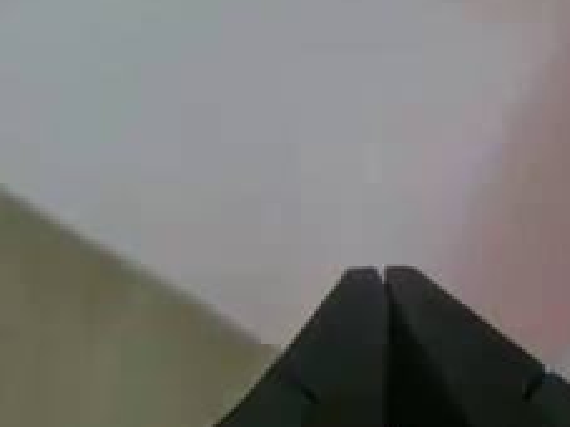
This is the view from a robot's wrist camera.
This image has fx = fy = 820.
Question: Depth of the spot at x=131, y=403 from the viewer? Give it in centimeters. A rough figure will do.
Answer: approx. 23 cm

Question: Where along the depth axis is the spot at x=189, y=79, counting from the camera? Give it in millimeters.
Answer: approx. 146 mm

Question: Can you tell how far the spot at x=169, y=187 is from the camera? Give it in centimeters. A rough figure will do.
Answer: approx. 15 cm

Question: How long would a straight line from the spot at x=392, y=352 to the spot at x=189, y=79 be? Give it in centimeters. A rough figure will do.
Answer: approx. 8 cm

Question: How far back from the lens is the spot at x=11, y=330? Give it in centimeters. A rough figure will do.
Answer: approx. 23 cm

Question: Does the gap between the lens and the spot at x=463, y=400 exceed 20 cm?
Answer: no

